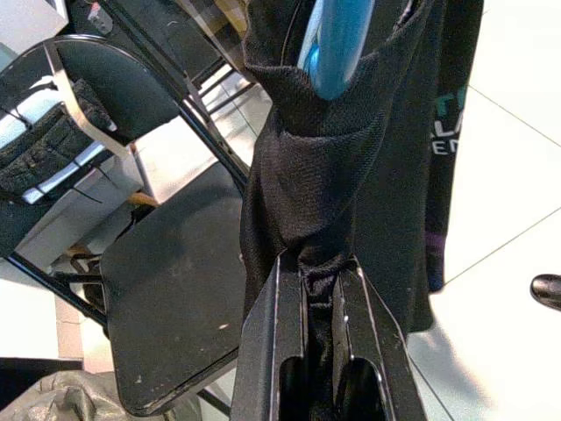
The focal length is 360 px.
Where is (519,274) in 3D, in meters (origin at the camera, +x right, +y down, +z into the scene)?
(0.511, 0.140, 0.749)

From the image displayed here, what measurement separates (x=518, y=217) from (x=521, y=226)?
2.1cm

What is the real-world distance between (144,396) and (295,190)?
634 millimetres

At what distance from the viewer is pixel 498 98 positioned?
91.4 centimetres

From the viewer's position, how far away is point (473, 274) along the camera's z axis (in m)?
0.775

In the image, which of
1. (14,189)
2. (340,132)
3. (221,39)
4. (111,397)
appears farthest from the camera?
(221,39)

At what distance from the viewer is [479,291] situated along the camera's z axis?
75.8cm

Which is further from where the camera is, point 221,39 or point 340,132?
point 221,39

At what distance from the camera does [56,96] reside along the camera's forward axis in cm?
49.3

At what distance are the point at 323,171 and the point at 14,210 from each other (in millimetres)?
651

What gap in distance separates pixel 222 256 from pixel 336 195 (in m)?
0.583

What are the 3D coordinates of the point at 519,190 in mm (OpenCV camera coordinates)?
(549, -41, 805)

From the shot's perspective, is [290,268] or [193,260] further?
[193,260]

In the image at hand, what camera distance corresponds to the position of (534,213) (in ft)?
2.539

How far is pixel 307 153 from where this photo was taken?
74mm

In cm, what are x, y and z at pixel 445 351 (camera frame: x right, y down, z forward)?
(34.9, 30.2, 74.2)

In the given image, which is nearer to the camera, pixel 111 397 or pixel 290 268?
pixel 290 268

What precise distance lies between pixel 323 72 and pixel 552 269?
2.904 ft

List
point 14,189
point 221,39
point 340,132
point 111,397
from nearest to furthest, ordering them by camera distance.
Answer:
1. point 340,132
2. point 14,189
3. point 111,397
4. point 221,39

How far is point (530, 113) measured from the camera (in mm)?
867

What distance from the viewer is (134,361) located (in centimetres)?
62.3

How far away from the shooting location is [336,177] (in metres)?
0.076

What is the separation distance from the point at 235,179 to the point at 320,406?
59.5 cm
